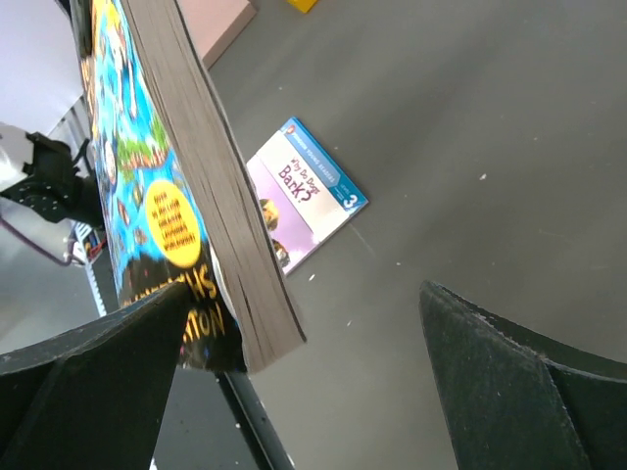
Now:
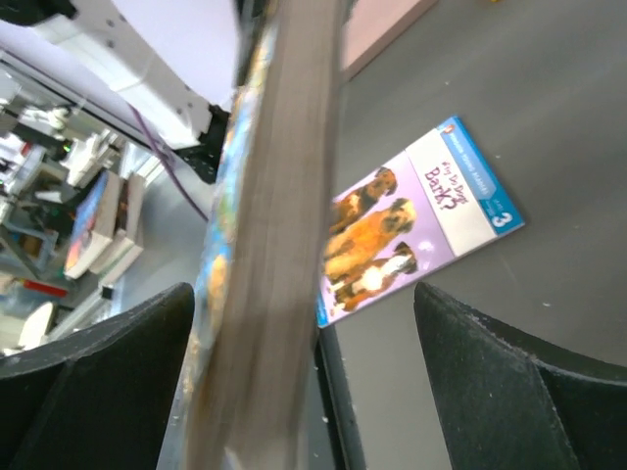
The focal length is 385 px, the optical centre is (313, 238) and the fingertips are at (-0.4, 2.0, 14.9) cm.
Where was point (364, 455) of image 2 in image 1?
[282, 444]
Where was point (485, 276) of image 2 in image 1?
[348, 253]
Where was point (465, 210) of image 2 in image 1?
[319, 198]
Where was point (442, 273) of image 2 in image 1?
[312, 259]
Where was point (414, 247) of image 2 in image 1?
[283, 241]
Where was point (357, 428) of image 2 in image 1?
[269, 423]
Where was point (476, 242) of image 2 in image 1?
[334, 225]
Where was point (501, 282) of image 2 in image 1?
[361, 254]
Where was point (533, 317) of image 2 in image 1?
[392, 278]
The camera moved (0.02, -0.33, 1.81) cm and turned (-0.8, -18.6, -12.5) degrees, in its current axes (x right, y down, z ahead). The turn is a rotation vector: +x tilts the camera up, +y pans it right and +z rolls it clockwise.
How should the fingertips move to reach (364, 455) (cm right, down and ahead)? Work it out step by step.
Same point in image 1: (282, 444)
Lens distortion: small
With the camera's turn undone = (282, 444) rotated by (0.8, 18.6, 12.5) degrees = (363, 441)
Shift in y = 441 - 455 = -14 px
Pixels from centre = 441 - 238 = 203 px
Depth = (focal length * move down - pixels from centre * move ahead) / shift = (385 * (-0.33) - 203 * 1.81) / (-14) = (-127.05 - 367.43) / (-14) = -494.48 / (-14) = 35.3 cm
Right of the camera ~ 4.8 cm
Down from the camera ~ 20.2 cm
From the fingertips = (right, down, depth) - fingertips = (4.8, 20.2, 35.3) - (-0.4, 2.0, 14.9) = (5.2, 18.2, 20.4) cm
Between the fingers? no
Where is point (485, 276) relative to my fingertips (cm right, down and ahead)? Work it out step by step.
Same point in image 1: (348, 253)
Lens distortion: small
With the camera's turn undone = (348, 253) rotated by (0.8, 18.6, 12.5) degrees = (478, 271)
Shift in x = 478 - 485 = -7 px, too small to triangulate
Depth ~ 33.2 cm
Right of the camera = (x - centre x) * depth / focal length = (485 - 313) * 33.2 / 385 = 14.8 cm
Down from the camera = (y - centre y) * depth / focal length = (276 - 238) * 33.2 / 385 = 3.3 cm
From the fingertips = (right, down, depth) - fingertips = (14.8, 3.3, 33.2) - (-0.4, 2.0, 14.9) = (15.2, 1.3, 18.3) cm
Between the fingers? no
